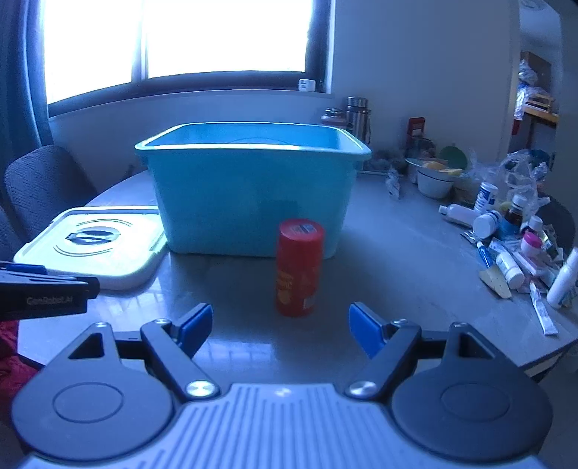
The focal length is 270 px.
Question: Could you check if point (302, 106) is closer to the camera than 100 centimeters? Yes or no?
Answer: Yes

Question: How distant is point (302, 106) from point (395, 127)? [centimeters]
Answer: 32.5 centimeters

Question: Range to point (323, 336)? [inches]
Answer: 11.4 inches

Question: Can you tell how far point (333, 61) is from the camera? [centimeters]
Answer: 76.0 centimeters

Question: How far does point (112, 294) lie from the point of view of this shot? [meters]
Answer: 0.313 meters

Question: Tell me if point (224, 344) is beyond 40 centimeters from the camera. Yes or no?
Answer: No

